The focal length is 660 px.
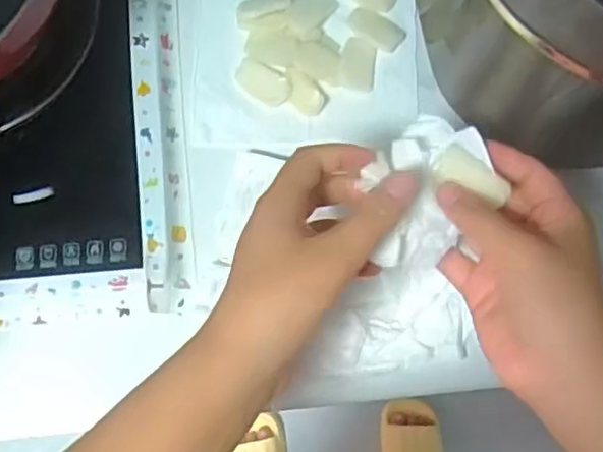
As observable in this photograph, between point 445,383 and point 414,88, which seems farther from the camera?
point 414,88

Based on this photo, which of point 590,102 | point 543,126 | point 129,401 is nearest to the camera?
point 129,401

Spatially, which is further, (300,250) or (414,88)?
(414,88)

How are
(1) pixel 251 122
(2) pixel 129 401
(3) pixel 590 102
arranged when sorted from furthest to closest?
(1) pixel 251 122 > (3) pixel 590 102 > (2) pixel 129 401

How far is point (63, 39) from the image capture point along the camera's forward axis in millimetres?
546

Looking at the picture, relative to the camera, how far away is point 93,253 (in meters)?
0.490

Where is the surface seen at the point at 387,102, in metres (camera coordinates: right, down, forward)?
(0.067, -0.097, 0.516)

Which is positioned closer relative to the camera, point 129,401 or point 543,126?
point 129,401

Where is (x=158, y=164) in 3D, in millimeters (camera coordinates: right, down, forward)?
(-107, -46, 502)

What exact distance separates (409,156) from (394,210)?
0.048 metres

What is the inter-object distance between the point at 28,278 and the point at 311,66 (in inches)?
10.27

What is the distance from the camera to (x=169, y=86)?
1.706 ft

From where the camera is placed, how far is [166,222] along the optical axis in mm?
490

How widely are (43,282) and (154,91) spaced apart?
0.164m

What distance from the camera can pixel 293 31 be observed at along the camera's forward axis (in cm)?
52.6

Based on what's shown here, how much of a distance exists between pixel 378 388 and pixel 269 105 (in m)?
0.228

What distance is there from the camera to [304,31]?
1.725 ft

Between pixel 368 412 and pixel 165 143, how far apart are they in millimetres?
901

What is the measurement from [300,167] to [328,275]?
0.070 meters

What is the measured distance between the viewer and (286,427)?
1.285 meters

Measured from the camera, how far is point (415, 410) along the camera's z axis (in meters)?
1.233

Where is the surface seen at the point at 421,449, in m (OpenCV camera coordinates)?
(0.221, 0.412, 1.212)

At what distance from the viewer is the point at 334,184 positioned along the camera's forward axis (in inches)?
15.25
